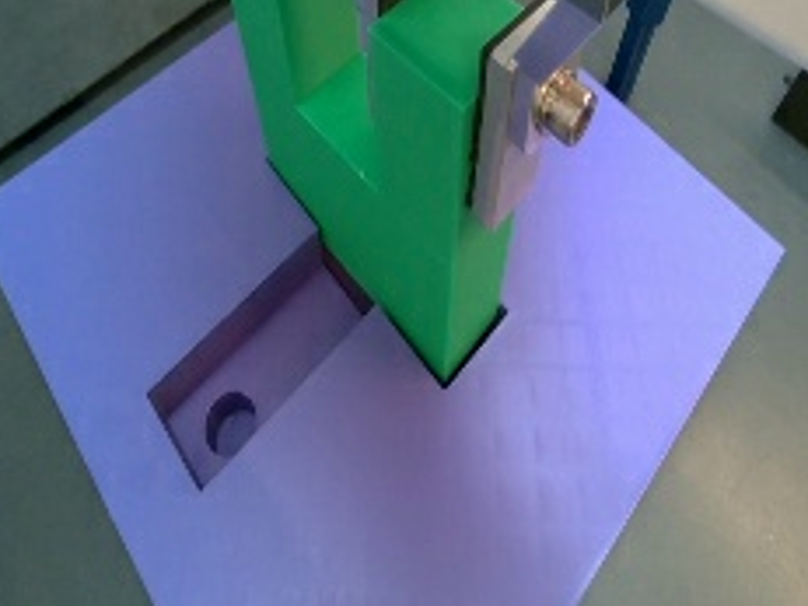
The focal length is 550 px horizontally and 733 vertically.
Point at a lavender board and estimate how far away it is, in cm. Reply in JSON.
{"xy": [386, 530], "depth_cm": 16.9}
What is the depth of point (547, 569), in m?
0.166
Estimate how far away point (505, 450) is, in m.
0.181
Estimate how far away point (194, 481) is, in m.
0.174
